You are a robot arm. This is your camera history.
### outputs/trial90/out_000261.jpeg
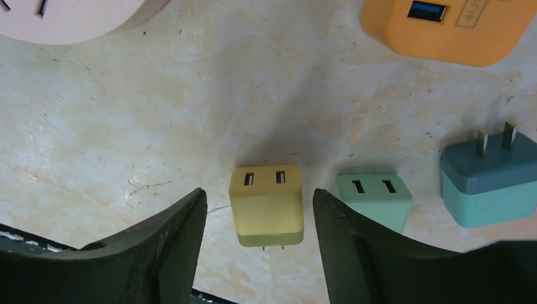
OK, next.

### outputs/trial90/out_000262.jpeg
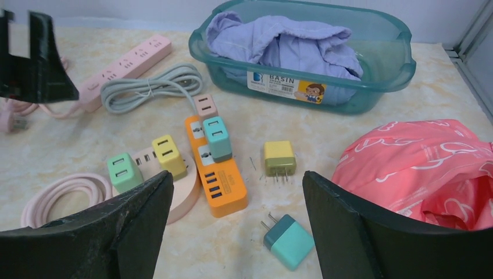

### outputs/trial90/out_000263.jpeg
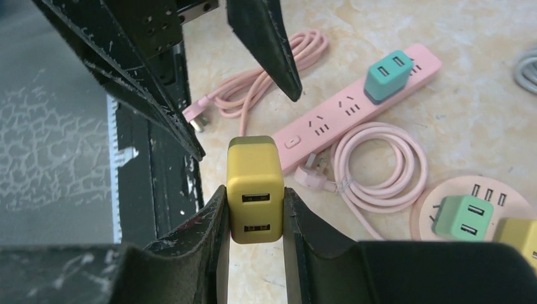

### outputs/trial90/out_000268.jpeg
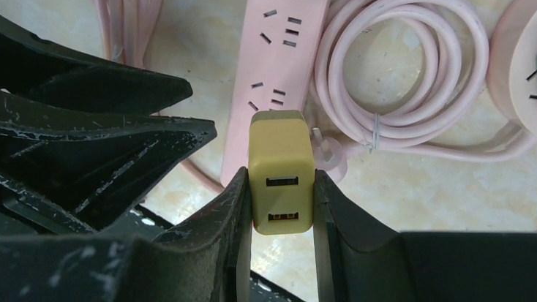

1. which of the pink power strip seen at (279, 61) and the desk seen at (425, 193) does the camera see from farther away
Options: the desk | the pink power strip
the desk
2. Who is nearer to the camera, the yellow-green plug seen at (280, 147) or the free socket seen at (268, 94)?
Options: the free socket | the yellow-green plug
the yellow-green plug
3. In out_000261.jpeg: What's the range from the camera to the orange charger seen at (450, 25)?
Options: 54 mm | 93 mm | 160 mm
93 mm
